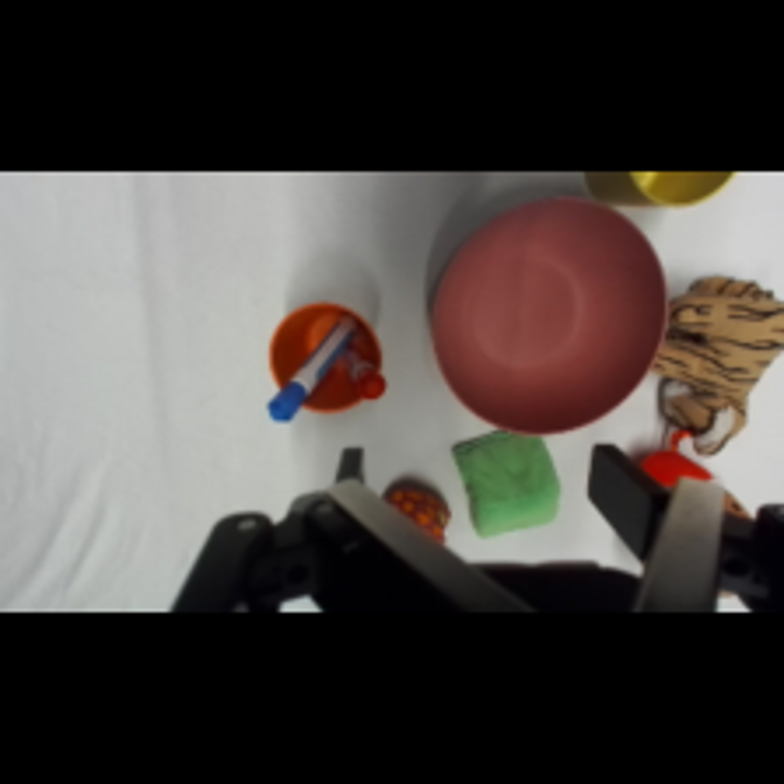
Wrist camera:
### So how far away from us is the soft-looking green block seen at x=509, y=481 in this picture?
about 38.0cm

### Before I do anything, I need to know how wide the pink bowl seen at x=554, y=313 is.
about 17.0cm

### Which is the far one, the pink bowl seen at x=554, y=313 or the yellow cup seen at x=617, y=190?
the pink bowl

